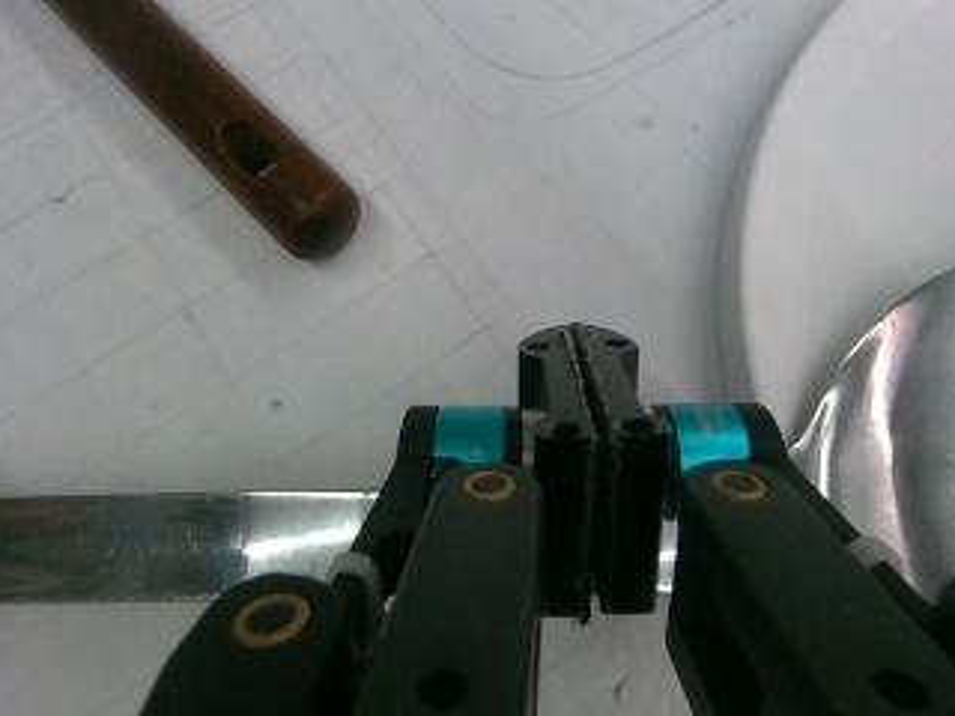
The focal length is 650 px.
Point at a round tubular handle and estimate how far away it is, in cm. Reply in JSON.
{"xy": [282, 183], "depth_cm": 12.0}
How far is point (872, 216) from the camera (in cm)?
12.3
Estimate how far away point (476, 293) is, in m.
0.13
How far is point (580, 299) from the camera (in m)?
0.13
